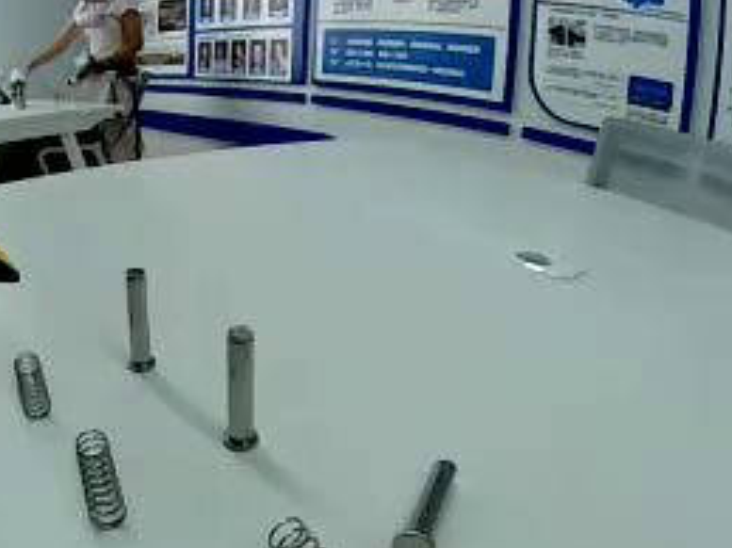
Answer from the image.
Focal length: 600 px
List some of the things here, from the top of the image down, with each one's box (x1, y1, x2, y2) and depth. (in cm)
- metal pin: [127, 268, 155, 373], 33.7 cm
- metal pin: [223, 325, 260, 452], 27.4 cm
- metal spring: [14, 353, 51, 421], 29.8 cm
- metal spring: [76, 429, 127, 528], 22.3 cm

